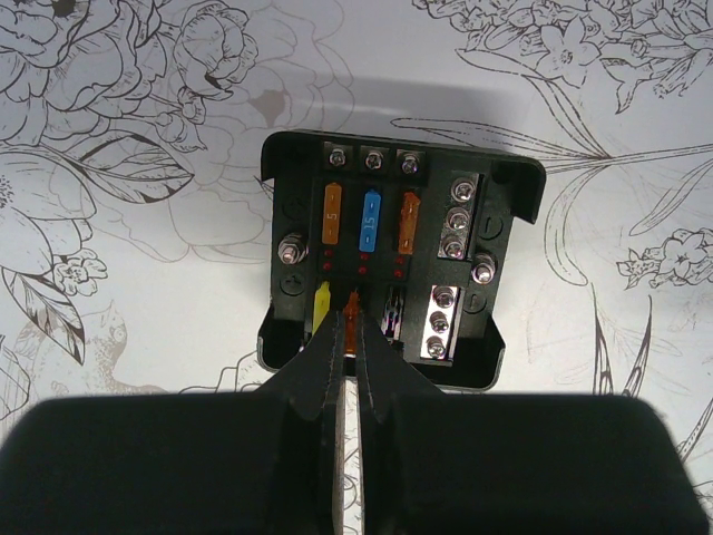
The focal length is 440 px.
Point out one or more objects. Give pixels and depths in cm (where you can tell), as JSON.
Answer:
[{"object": "fuse box", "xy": [299, 201], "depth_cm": 15.4}, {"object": "small orange fuse", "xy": [354, 308]}, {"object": "yellow fuse", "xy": [321, 302], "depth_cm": 15.4}]

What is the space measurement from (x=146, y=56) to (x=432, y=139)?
108 millimetres

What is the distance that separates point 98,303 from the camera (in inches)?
7.46

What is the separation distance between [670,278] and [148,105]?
0.217 m

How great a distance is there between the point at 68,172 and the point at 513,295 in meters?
0.186

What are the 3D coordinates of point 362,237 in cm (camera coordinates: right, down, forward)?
(0.2, -1.0, 14.2)

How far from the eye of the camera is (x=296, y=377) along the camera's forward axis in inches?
3.49

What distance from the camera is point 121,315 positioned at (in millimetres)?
191

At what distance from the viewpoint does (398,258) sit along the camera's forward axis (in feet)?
0.496

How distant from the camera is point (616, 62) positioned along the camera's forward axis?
0.152m

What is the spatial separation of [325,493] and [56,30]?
7.04 inches

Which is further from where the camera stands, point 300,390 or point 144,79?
point 144,79

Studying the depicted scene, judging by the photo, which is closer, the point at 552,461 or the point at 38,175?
the point at 552,461

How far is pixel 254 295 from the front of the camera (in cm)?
18.6

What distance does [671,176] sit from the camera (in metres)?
0.165

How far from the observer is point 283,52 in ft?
0.504

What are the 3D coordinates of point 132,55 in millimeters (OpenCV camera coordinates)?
(-81, -77, 155)

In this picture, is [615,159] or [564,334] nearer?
[615,159]
